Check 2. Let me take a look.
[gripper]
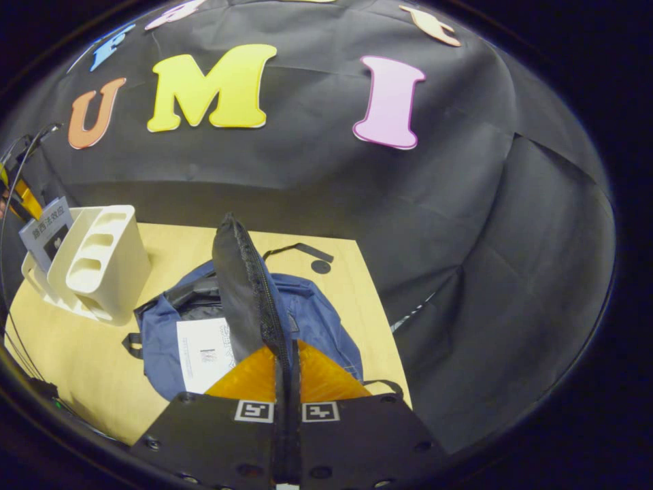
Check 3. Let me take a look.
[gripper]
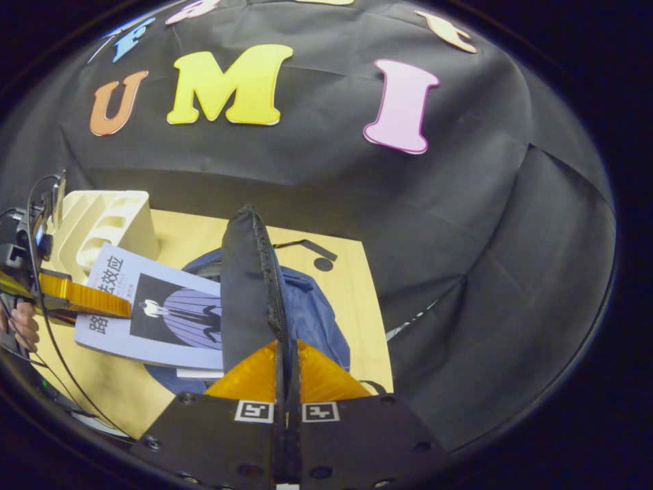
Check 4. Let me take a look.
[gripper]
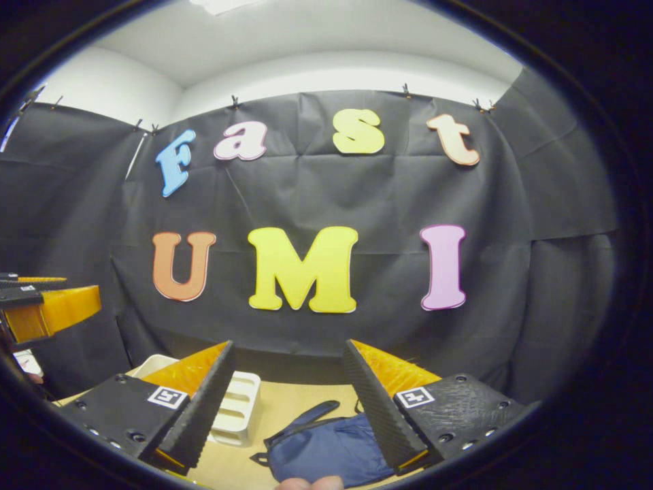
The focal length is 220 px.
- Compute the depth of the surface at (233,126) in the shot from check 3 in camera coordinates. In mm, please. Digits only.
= 488
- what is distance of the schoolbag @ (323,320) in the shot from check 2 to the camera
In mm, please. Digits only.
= 402
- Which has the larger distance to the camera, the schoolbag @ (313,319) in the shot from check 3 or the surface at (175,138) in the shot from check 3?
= surface at (175,138) in the shot from check 3
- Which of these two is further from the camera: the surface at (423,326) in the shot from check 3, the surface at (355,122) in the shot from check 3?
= surface at (423,326) in the shot from check 3
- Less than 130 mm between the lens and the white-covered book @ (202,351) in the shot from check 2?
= no
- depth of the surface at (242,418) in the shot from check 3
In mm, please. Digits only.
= 51
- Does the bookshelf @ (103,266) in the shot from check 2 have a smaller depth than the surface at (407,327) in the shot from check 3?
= yes
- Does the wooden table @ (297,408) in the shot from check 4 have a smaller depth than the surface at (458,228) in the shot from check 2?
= yes
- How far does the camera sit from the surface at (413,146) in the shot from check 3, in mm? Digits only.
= 479
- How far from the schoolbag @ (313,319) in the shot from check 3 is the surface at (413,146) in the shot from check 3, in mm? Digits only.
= 507
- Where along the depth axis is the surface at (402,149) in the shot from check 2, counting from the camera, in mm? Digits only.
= 502
